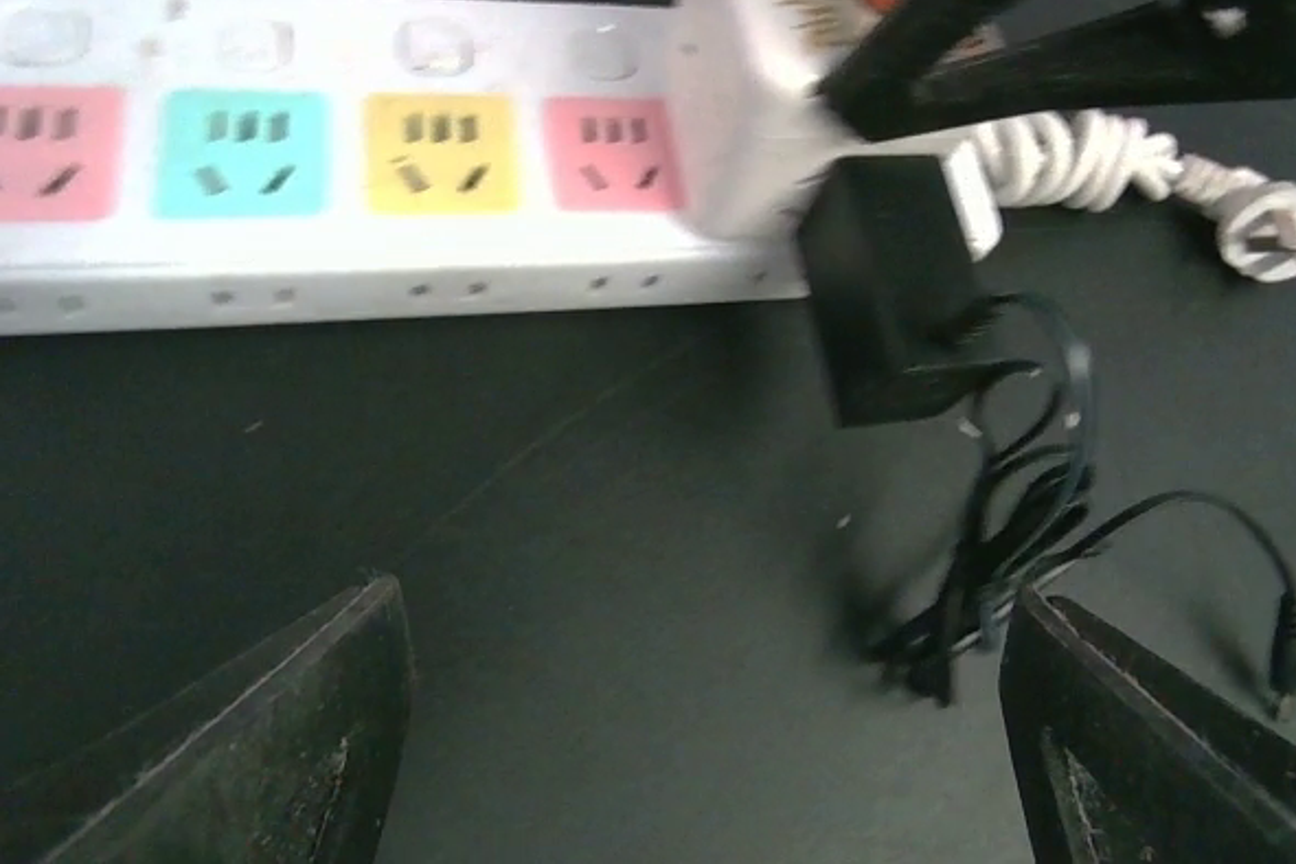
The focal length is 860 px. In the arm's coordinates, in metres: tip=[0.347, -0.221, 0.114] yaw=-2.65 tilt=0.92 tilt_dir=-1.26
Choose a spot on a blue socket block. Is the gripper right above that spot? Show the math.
Blue socket block: at (242, 152)
Spot straight below the gripper: (604, 702)
Error right in the picture ≈ -0.090 m
Error up in the picture ≈ 0.106 m
Picture right, in the arm's axes = (cos(yaw), sin(yaw)) = (cos(-2.65), sin(-2.65)) = (-0.882, -0.472)
Picture up, in the arm's axes = (-sin(yaw), cos(yaw)) = (0.472, -0.882)
Move = error right × picture right + error up × picture up = -0.090 × (-0.882, -0.472) + 0.106 × (0.472, -0.882) = (0.129, -0.051) m
Goal = tip + move = (0.347, -0.221) + (0.129, -0.051) = (0.476, -0.272) m
Distance to move = √(0.129² + (-0.051)²) = 0.139 m
Lined up (within 0.02 m)? 0.139 ≥ 0.02, so no
